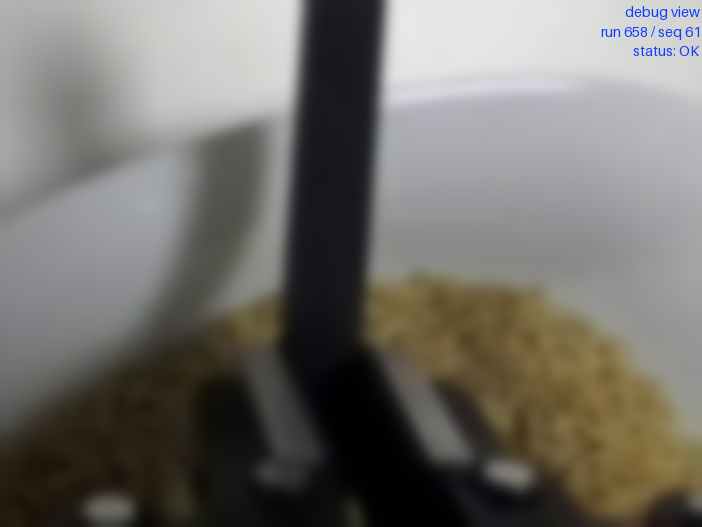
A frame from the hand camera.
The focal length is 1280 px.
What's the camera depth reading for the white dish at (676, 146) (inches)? 8.5 inches.
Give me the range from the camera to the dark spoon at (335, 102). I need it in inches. 6.2 inches.
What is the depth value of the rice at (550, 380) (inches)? 8.9 inches.
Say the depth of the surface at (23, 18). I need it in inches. 8.3 inches.
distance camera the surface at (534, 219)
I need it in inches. 8.6 inches.
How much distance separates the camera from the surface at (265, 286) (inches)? 8.7 inches.
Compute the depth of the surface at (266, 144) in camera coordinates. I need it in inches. 8.4 inches.
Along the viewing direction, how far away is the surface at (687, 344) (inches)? 9.3 inches.
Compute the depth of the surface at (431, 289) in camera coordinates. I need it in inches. 8.6 inches.
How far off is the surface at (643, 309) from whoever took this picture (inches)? 9.1 inches.
